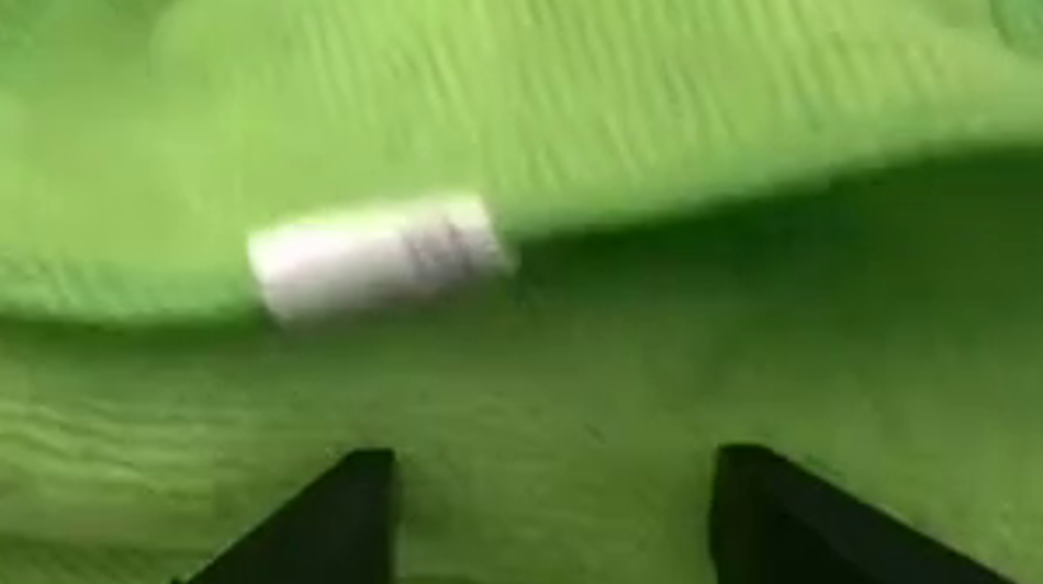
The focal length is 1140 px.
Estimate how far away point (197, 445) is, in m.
0.100
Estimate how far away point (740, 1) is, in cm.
10.3
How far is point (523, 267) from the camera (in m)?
0.104
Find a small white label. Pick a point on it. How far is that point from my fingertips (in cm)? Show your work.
Where the fingertips would meet: at (551, 490), depth ≈ 10.9 cm
Small white label: at (376, 257), depth ≈ 9.5 cm
Forward = object depth − fingertip depth = 9.5 − 10.9 = -1.4 cm
Right of the fingertips ≈ -1.6 cm
Down from the fingertips ≈ -2.2 cm
Total distance = √(forward² + right² + down²) = √((-1.4)² + (-1.6)² + (-2.2)²) = 3.1 cm
